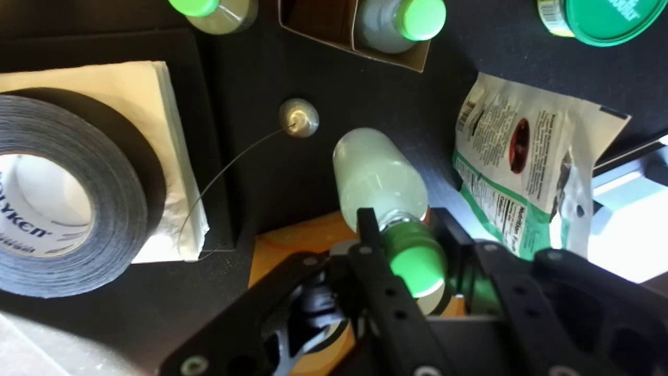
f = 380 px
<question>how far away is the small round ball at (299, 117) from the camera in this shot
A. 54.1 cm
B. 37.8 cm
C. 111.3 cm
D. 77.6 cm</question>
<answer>B</answer>
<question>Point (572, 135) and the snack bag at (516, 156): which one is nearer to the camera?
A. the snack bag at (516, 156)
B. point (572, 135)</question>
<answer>B</answer>
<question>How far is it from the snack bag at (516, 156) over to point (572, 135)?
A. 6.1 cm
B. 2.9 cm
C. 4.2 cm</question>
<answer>A</answer>
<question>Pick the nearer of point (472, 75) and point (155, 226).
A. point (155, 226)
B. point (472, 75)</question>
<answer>A</answer>
